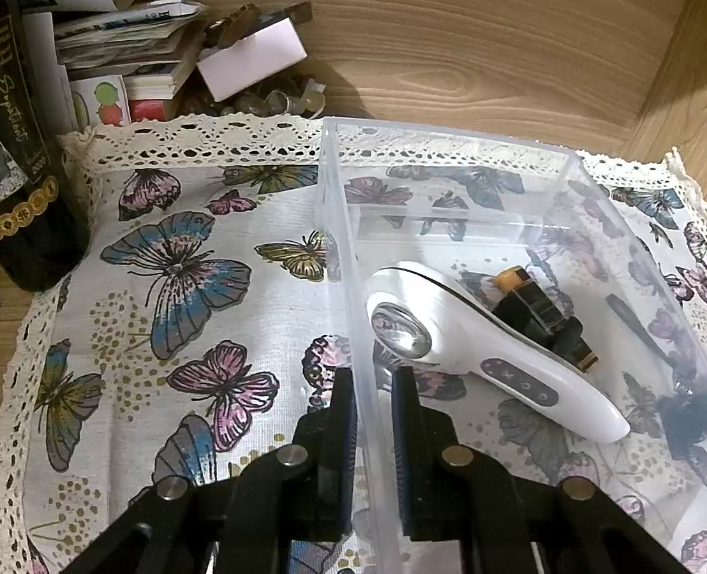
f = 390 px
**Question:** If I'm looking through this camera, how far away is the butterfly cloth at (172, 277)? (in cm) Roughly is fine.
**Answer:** 20 cm

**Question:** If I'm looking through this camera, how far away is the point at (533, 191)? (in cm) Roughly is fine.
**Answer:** 24 cm

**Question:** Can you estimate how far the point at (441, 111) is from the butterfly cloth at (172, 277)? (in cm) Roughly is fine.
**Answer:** 30 cm

